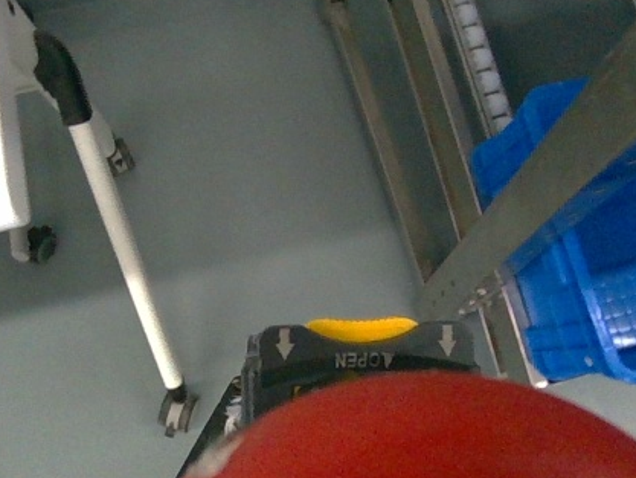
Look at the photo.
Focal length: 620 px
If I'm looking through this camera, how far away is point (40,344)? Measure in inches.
38.5

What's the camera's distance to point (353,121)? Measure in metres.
1.133

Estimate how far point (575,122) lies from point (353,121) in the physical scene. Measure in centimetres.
71.1

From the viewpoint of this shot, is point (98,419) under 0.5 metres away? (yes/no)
no

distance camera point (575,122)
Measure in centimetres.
44.5

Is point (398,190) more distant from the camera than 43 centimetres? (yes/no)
yes

